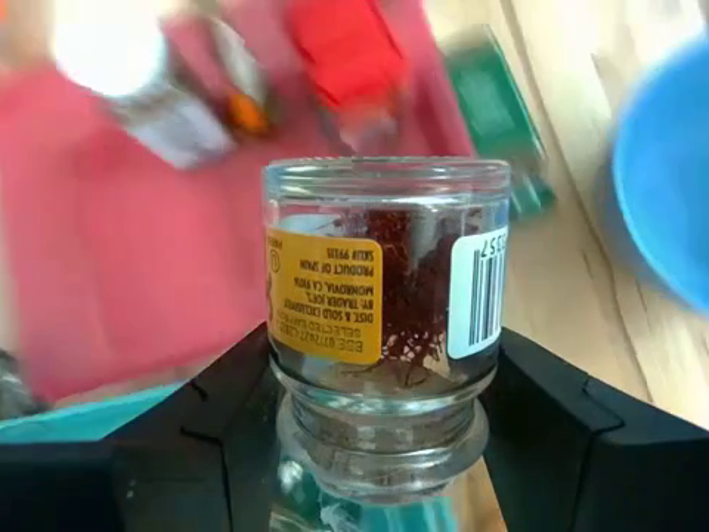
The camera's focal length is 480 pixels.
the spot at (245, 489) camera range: 7.0 cm.
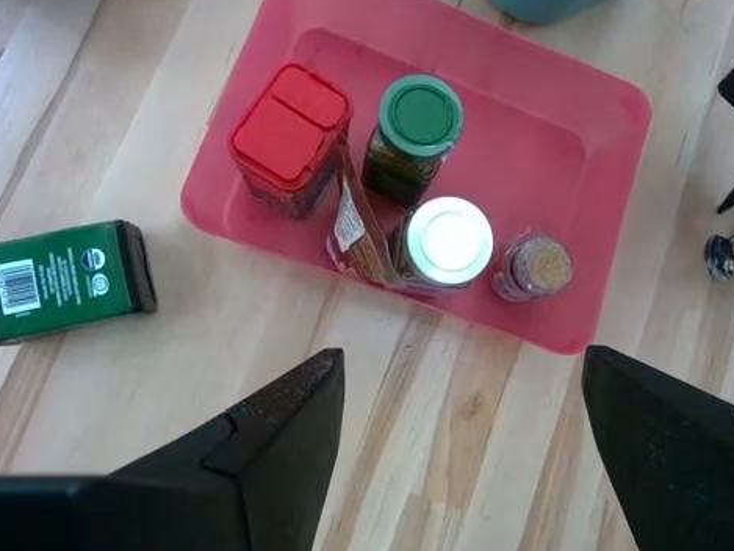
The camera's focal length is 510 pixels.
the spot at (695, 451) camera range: 6.5 cm.
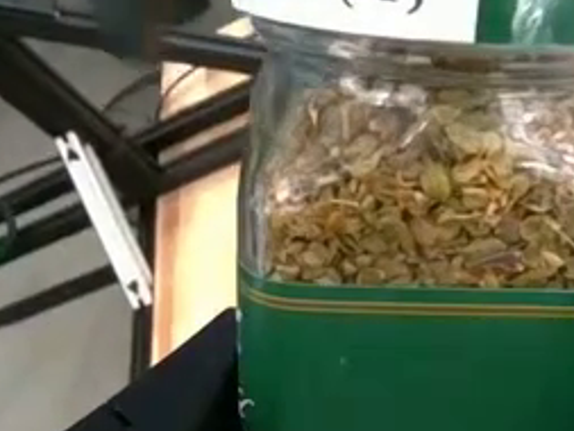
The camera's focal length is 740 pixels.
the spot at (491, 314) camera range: 6.5 cm.
